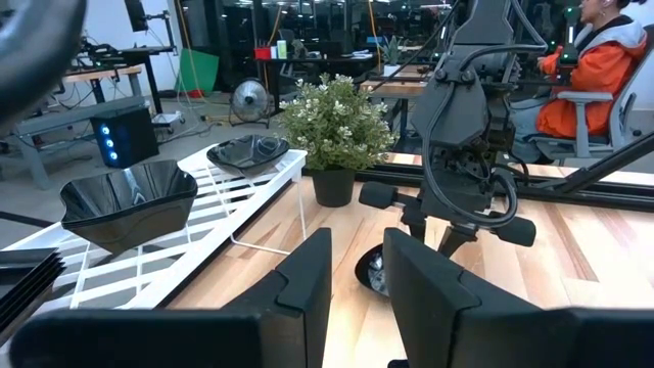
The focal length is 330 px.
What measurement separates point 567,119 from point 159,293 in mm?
2331

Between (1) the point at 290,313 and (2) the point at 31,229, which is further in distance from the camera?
(2) the point at 31,229

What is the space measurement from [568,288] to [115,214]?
1.554 ft

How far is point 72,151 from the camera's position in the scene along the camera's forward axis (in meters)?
3.477

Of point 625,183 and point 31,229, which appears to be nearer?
point 625,183

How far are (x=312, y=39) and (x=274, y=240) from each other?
427.3 centimetres

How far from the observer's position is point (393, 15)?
3.754 meters

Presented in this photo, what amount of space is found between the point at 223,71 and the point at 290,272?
5485 mm

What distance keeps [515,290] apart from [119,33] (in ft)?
15.214

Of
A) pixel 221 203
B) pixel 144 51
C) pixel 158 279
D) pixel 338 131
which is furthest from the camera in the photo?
pixel 144 51

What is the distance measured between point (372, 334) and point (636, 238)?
431mm

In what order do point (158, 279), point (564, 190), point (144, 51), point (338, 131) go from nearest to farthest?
point (158, 279) → point (338, 131) → point (564, 190) → point (144, 51)

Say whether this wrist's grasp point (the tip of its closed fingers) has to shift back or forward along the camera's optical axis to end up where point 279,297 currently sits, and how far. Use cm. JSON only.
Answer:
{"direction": "back", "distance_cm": 4.7}

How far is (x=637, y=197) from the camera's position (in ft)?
1.808

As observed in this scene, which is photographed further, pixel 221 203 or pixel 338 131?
pixel 338 131

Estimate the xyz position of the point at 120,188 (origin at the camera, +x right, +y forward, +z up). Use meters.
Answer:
(-0.178, 0.280, -0.001)

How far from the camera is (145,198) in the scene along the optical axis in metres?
0.286

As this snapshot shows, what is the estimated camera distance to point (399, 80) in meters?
2.033

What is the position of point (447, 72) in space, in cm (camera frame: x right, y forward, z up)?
(10.6, 29.5, 10.3)

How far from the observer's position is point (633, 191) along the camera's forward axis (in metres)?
0.569

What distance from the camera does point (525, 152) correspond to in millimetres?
2055

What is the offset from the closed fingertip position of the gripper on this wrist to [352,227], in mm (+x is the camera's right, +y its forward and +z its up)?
(27, 425, -45)

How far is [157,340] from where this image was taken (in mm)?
36

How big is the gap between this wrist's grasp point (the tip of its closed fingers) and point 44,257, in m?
0.200

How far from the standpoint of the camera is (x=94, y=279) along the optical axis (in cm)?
22.7

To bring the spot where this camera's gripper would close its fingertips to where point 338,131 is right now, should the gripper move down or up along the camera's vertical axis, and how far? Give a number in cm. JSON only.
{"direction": "up", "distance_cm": 10.3}

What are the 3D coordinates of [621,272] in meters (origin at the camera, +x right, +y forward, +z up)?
(0.371, 0.415, -0.107)
